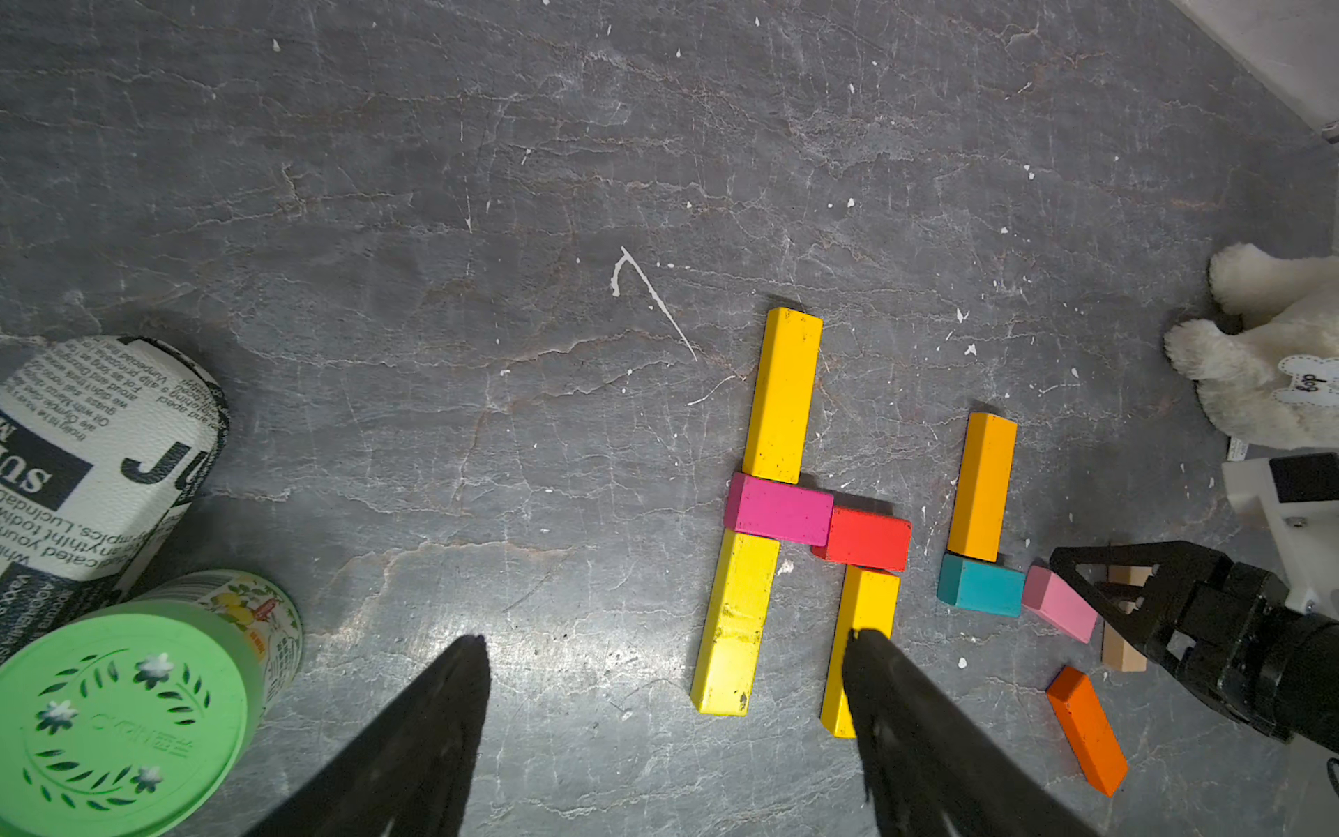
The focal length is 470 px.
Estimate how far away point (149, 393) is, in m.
0.161
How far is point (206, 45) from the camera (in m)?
0.195
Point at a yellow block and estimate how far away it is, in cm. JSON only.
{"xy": [987, 455], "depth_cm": 31.3}
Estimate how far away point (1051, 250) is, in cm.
35.8
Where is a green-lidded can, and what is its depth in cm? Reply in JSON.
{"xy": [137, 695], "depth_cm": 14.5}
